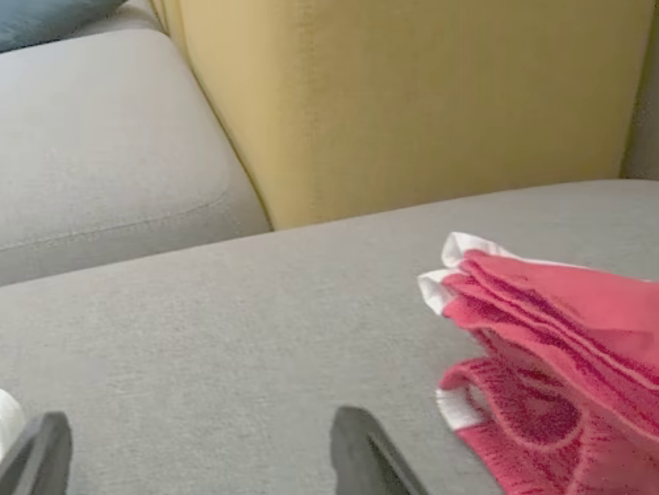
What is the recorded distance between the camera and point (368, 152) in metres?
0.586

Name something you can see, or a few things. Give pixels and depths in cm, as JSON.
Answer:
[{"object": "blue pillow", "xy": [40, 0], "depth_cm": 156.9}, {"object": "yellow backrest", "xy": [414, 12], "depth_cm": 54.5}]

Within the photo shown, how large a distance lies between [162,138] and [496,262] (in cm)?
56.8

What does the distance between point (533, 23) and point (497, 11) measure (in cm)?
3.2

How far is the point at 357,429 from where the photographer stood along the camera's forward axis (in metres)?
0.101

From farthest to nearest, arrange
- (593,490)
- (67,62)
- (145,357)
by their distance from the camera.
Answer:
1. (67,62)
2. (145,357)
3. (593,490)

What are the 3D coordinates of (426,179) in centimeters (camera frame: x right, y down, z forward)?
(7.9, -5.5, 60.4)

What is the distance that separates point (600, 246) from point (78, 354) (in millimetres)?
302

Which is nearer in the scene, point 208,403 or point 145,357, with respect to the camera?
point 208,403

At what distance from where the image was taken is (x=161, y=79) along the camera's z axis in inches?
41.65

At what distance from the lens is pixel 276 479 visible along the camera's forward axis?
9.56 inches

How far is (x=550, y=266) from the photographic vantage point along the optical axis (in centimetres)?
28.9

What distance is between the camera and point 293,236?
0.462m

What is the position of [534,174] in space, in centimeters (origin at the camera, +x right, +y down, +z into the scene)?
(17.3, -5.9, 63.3)

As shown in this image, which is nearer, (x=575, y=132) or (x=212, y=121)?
(x=575, y=132)

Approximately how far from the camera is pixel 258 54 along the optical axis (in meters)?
0.633

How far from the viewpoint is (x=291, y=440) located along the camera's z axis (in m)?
0.262

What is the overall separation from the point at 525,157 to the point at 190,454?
17.95 inches
